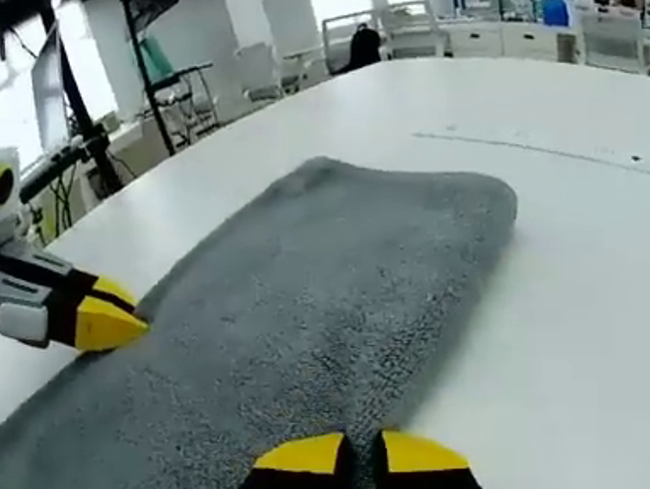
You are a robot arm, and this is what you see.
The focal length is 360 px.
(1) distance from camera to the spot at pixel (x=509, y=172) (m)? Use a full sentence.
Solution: In this image, the depth of the spot at pixel (x=509, y=172) is roughly 0.257 metres.
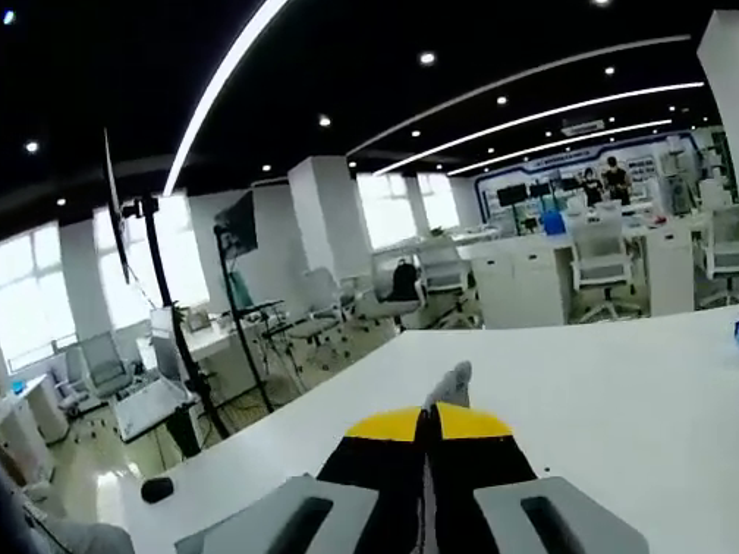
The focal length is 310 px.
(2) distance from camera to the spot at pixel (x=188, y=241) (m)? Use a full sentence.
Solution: In this image, the depth of the spot at pixel (x=188, y=241) is roughly 4.186 metres.
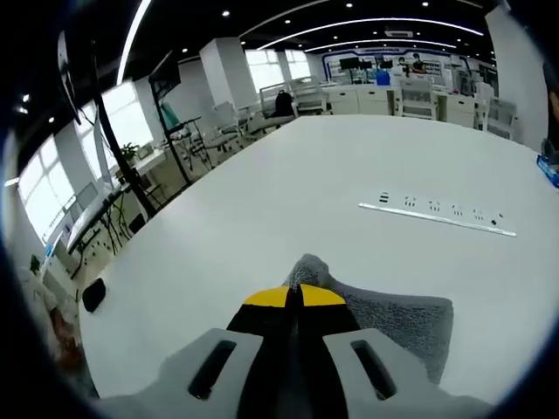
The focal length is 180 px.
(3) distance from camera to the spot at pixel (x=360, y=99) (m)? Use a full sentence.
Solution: In this image, the depth of the spot at pixel (x=360, y=99) is roughly 2.003 metres.
